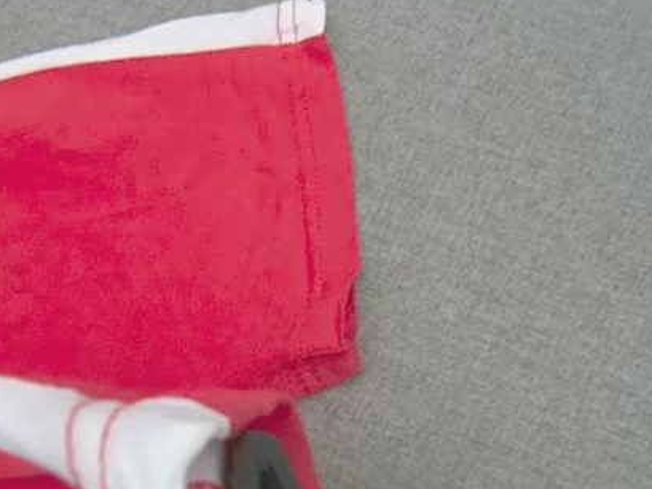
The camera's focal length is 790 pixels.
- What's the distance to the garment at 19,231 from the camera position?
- Roughly 25.2 centimetres
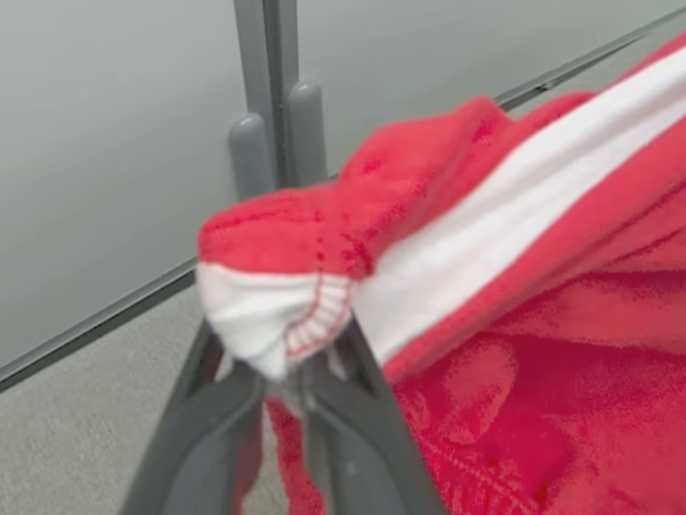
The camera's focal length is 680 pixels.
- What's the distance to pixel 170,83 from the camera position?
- Roughly 52.1 centimetres
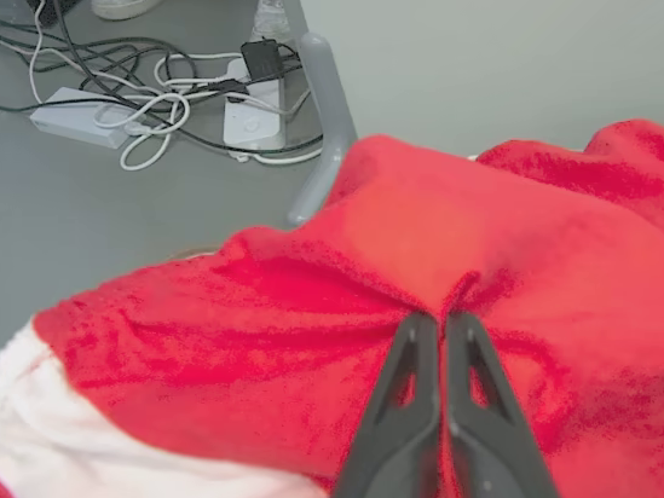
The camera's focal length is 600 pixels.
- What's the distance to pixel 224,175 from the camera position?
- Roughly 89.7 centimetres
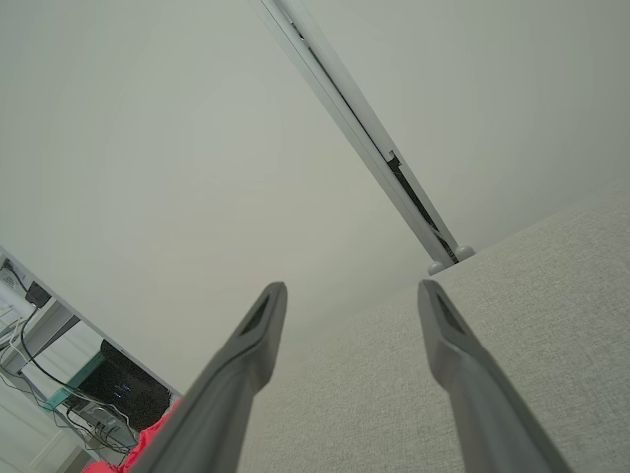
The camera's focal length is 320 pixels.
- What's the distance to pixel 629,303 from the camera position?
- Roughly 21.0 centimetres
